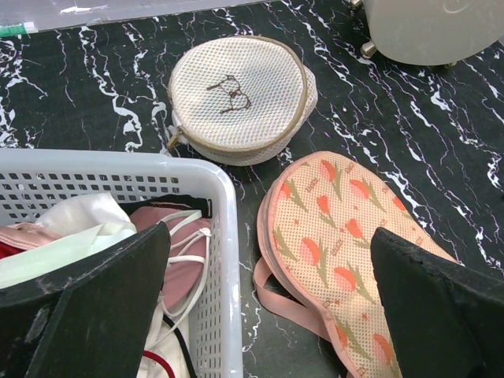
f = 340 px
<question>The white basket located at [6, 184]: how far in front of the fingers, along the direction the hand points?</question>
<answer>110mm</answer>
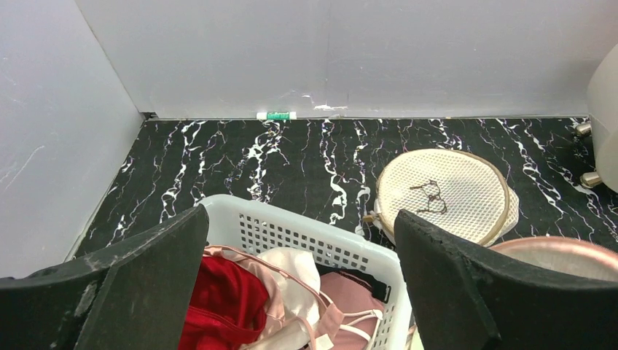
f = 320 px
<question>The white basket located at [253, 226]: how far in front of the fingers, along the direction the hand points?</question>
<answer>119mm</answer>
